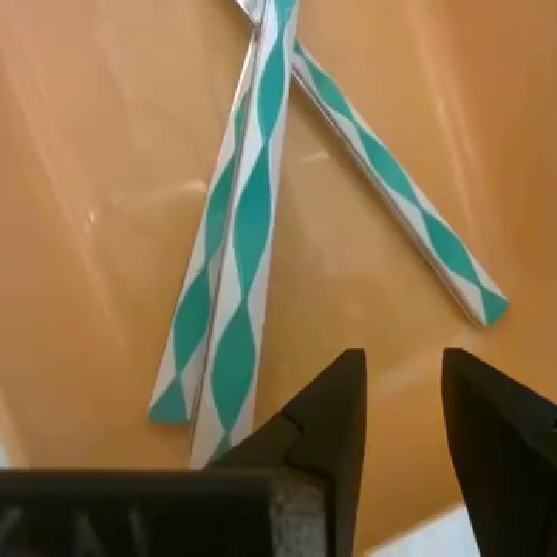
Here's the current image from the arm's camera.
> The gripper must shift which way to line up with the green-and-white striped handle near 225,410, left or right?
Pretty sure it's left.
